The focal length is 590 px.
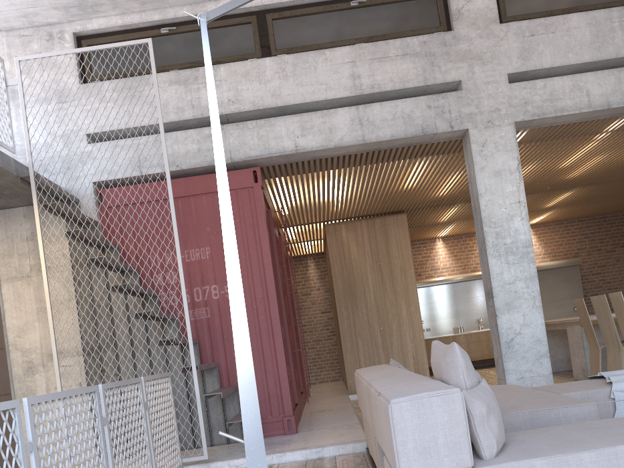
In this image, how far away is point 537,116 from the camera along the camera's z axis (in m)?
6.91

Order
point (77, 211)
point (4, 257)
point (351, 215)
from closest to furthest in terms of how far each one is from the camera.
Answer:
point (77, 211) < point (4, 257) < point (351, 215)

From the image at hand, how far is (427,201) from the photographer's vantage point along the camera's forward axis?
1049 cm

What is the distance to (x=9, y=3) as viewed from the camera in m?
6.79

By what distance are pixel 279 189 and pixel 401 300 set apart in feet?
11.2

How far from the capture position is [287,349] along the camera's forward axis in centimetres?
763

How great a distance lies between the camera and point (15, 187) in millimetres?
6195

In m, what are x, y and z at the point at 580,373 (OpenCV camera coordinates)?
(3.92, 2.02, 8.28)

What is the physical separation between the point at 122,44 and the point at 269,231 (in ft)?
8.86

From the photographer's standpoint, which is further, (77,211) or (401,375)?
(77,211)

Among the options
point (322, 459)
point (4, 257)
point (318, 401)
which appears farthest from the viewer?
point (318, 401)

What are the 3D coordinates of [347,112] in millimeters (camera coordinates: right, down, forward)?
(405, -1352, 6972)

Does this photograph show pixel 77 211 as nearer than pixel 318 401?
Yes

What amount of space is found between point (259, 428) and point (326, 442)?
10.2 feet

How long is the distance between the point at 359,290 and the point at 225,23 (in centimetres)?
503

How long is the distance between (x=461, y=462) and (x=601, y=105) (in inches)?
226

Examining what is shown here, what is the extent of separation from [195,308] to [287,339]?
4.86 feet

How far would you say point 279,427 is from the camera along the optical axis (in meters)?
6.43

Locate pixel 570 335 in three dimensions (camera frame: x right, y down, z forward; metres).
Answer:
(3.85, 1.49, 8.56)

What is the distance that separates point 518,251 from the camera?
663cm

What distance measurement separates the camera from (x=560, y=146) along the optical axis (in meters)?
8.14

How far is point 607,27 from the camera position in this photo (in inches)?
279

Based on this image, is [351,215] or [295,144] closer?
[295,144]
